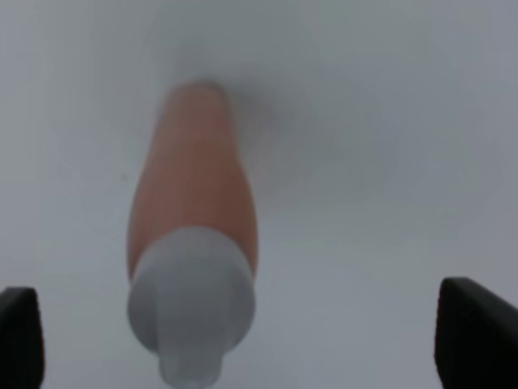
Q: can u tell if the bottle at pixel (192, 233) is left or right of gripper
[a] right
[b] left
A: b
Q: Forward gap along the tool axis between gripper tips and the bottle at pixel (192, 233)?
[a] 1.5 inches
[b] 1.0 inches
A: b
